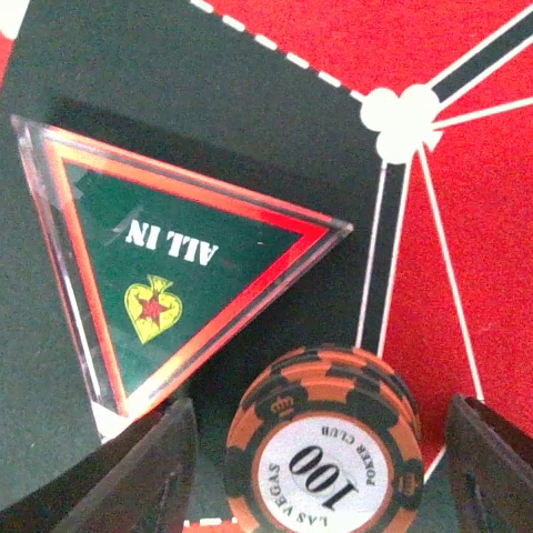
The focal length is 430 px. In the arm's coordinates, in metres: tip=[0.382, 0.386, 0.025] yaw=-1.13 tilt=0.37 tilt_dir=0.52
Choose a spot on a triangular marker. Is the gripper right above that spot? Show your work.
Triangular marker: pixel (168, 254)
Where the gripper would land: (320, 422)
Gap right in the picture ~ -0.033 m
Gap up in the picture ~ 0.036 m
Picture right, in the arm's axes = (cos(yaw), sin(yaw)) = (cos(-1.13), sin(-1.13)) = (0.427, -0.904)
Picture up, in the arm's axes = (-sin(yaw), cos(yaw)) = (0.904, 0.427)
Move = gap right * picture right + gap up * picture up = -0.033 * (0.427, -0.904) + 0.036 * (0.904, 0.427) = (0.018, 0.045) m
New position = tip + move = (0.382, 0.386) + (0.018, 0.045) = (0.400, 0.431) m
Length of the move = sqrt(0.018**2 + 0.045**2) = 0.048 m
Lined up (within 0.02 m)? 0.048 >= 0.02, so no
